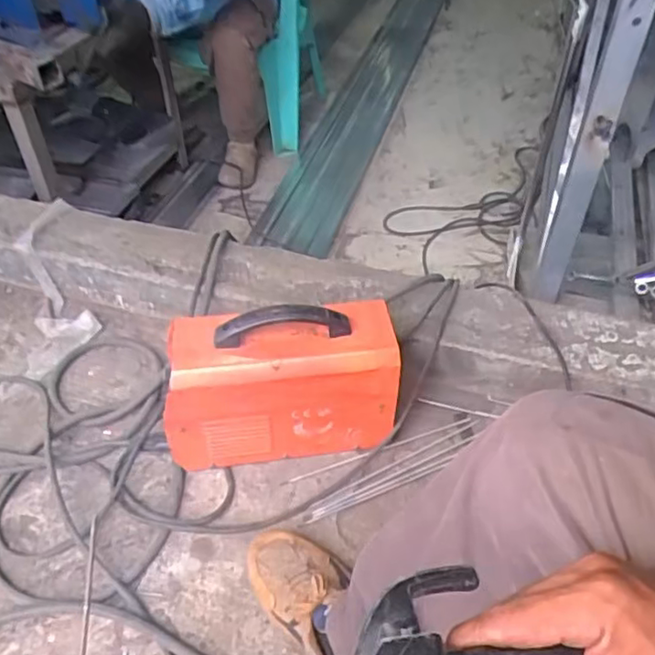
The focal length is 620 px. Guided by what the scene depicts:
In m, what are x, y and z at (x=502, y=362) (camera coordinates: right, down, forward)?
(0.272, 0.055, 0.964)

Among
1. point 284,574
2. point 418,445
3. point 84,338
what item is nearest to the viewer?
point 284,574

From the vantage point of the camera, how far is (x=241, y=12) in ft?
5.046

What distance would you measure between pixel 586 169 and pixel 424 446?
22.98 inches

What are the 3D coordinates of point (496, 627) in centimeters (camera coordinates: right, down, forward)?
(7.9, 14.1, 29.2)

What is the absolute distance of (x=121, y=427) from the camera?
39.43 inches

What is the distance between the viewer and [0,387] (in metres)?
1.063

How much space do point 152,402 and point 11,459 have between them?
22.2 cm

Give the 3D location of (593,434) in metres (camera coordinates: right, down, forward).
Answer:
(0.170, 0.068, 0.397)

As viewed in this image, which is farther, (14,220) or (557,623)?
(14,220)

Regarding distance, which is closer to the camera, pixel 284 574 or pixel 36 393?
pixel 284 574

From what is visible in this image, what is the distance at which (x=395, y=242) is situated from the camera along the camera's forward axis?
1781 millimetres

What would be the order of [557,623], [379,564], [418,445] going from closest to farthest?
1. [557,623]
2. [379,564]
3. [418,445]

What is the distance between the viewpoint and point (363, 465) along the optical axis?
944 millimetres

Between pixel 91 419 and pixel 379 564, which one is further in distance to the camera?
pixel 91 419

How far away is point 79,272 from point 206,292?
0.838 feet

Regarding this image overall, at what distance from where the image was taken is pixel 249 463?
3.107ft

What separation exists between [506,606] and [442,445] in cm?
68.3

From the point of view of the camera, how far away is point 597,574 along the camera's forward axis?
0.967 ft

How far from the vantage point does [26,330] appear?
1144 millimetres

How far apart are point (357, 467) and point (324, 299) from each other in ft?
0.969

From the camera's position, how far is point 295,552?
0.797 meters

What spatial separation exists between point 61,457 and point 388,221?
3.832ft
